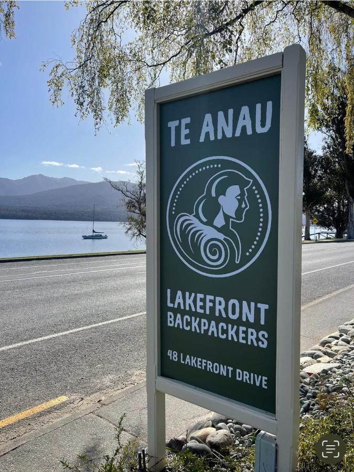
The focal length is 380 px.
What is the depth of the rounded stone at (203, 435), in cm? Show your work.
Opposite edges: (189, 436), (215, 430)
Physical span ≈ 20.1 cm
Span in pixels = √((215 − 189)² + (436 − 430)²) = 27 px
Distance from the camera = focal length × physical span / span in pixels = 380 × 20.1 / 27 = 282.9 cm
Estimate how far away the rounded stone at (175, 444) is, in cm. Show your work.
Opposite edges: (166, 446), (186, 441)
Physical span ≈ 15.6 cm
Span in pixels = √((186 − 166)² + (446 − 441)²) = 21 px
Distance from the camera = focal length × physical span / span in pixels = 380 × 15.6 / 21 = 282.3 cm
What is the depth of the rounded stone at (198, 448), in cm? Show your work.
Opposite edges: (182, 446), (212, 453)
Physical span ≈ 20.5 cm
Span in pixels = √((212 − 182)² + (453 − 446)²) = 31 px
Distance from the camera = focal length × physical span / span in pixels = 380 × 20.5 / 31 = 251.3 cm
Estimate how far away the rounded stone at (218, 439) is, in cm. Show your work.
Opposite edges: (205, 440), (233, 440)
Physical span ≈ 19.7 cm
Span in pixels = 233 − 205 = 28 px
Distance from the camera = focal length × physical span / span in pixels = 380 × 19.7 / 28 = 267.4 cm
